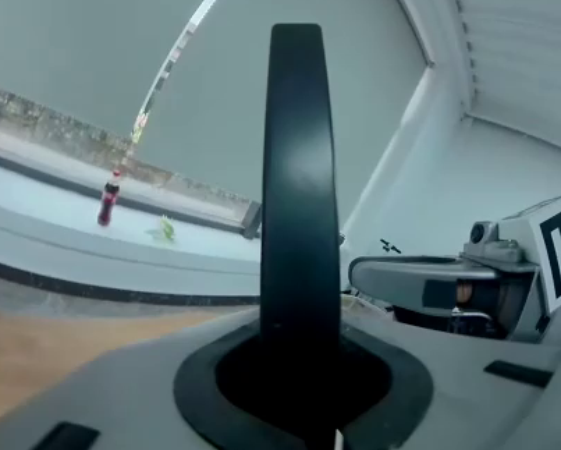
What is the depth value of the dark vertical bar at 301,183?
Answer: 0.08 m.
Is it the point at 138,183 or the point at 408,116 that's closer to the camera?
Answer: The point at 138,183.
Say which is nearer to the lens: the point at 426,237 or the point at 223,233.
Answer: The point at 223,233.
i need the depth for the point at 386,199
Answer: 1.93 m.
